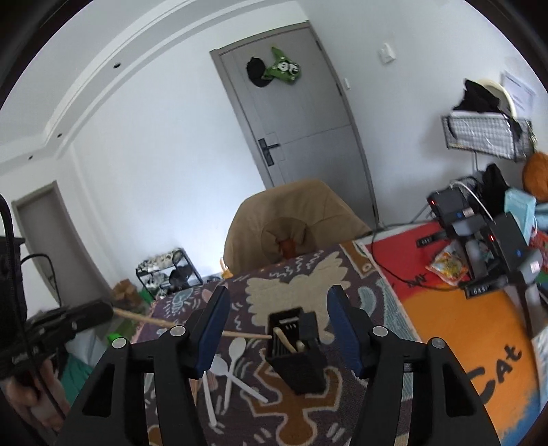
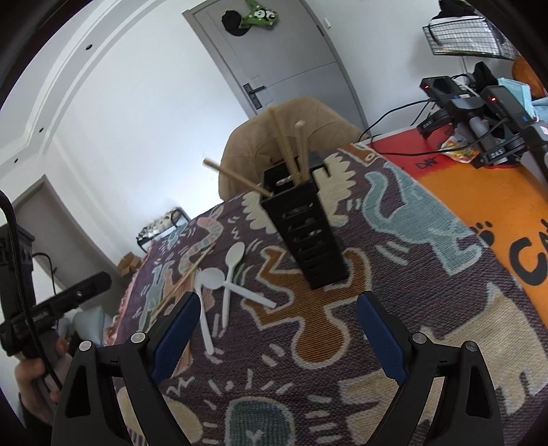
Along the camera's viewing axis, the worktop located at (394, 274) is 192 millimeters out.
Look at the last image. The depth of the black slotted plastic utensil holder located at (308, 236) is 187 millimeters.
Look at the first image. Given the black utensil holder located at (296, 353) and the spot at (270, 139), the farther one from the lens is the spot at (270, 139).
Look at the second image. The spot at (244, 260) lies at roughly 334 millimeters from the camera.
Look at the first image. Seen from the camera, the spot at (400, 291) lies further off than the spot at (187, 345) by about 283 millimeters.
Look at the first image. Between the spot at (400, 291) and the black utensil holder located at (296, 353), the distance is 269 millimeters.
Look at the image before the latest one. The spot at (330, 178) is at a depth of 1684 millimeters.
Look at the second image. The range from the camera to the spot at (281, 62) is 1208 millimeters.
